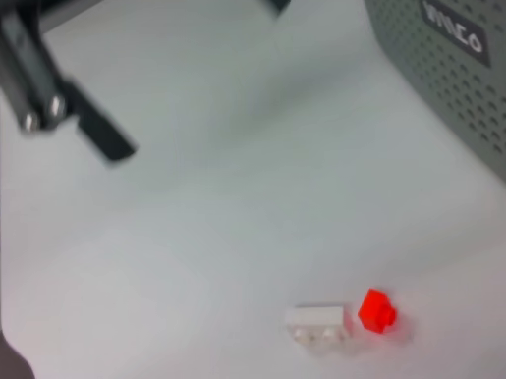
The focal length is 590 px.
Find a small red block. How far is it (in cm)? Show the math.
Pixel: (377, 314)
Edges: (370, 330), (386, 294)
Size in the image = √((386 − 370)² + (330 − 294)²) = 39 px
Physical size ≈ 1.9 cm
Distance from the camera = focal length × physical size ÷ size in the image = 590 × 1.9 ÷ 39 = 28.7 cm
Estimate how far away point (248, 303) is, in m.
0.342
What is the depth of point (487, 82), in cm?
26.9
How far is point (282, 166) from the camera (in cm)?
40.1
